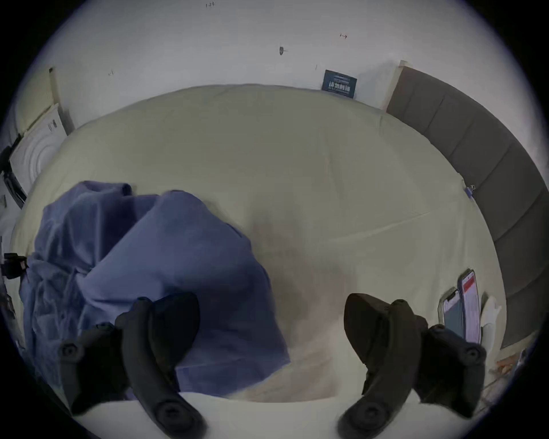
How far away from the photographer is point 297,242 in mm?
146

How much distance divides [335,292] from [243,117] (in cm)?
34.3

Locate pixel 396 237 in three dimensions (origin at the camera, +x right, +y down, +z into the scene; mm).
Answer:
(144, 21, 158)

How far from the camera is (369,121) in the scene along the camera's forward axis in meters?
0.38

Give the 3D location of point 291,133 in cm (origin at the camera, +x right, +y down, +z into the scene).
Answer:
(3.0, -15.3, 26.1)

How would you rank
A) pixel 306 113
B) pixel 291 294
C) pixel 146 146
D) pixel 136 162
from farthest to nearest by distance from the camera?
pixel 306 113 > pixel 146 146 > pixel 136 162 > pixel 291 294

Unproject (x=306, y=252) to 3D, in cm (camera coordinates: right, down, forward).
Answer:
(2.9, 2.9, 14.1)

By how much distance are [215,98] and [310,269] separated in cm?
53.2

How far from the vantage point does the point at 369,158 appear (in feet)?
0.80

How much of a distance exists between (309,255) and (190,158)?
0.657ft

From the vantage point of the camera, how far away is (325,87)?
61.3 centimetres

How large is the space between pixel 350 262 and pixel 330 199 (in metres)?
0.08

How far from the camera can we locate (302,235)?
15.1 cm

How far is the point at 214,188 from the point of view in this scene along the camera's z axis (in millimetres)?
172

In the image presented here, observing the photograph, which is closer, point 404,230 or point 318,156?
point 404,230

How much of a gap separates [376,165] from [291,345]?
28.2cm

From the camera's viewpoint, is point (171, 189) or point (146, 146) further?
point (146, 146)

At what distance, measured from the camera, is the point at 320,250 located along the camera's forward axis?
0.472 feet

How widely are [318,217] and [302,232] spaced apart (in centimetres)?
2.7

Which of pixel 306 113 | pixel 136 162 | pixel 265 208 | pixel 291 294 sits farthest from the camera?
pixel 306 113

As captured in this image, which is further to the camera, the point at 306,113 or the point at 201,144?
the point at 306,113

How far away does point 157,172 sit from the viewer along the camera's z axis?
181 mm

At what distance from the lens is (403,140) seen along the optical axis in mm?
333
